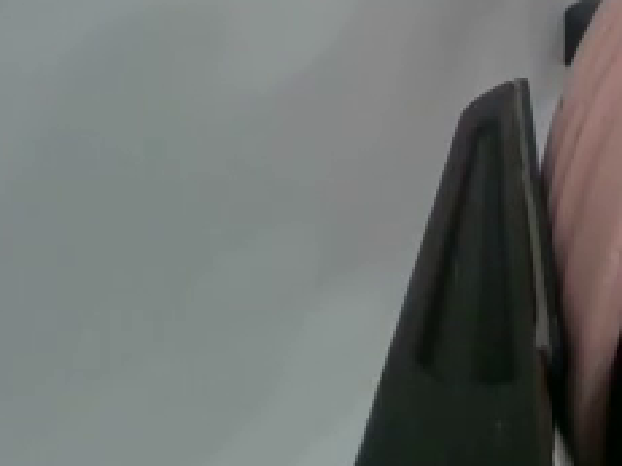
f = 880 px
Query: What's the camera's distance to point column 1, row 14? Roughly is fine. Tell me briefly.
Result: 128 millimetres from the camera.
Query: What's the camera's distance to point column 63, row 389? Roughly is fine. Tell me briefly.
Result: 187 millimetres from the camera.
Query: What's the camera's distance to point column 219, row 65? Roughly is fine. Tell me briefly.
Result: 154 millimetres from the camera.
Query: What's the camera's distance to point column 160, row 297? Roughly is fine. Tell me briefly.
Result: 185 millimetres from the camera.
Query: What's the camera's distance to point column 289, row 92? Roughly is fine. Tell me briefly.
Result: 168 millimetres from the camera.
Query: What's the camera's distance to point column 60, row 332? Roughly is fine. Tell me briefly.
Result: 176 millimetres from the camera.
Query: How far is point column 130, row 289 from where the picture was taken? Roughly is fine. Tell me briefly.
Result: Approximately 179 millimetres.
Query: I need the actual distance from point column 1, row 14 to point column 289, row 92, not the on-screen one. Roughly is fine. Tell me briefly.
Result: Approximately 56 millimetres.
